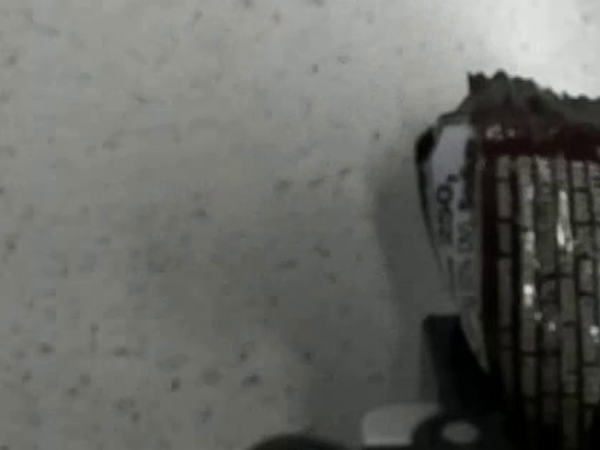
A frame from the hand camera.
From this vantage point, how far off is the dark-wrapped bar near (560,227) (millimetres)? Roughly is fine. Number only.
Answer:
139
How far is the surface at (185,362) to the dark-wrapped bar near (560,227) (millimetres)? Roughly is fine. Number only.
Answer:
73
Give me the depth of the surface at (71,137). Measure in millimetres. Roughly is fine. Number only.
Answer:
178
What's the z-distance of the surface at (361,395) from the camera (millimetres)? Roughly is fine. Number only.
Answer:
183
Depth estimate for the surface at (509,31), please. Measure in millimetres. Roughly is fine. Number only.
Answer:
178
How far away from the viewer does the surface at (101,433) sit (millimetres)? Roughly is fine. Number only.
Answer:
183
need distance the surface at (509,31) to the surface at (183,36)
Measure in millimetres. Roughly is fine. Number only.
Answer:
55
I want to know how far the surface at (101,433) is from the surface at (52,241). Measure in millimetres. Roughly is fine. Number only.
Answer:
35
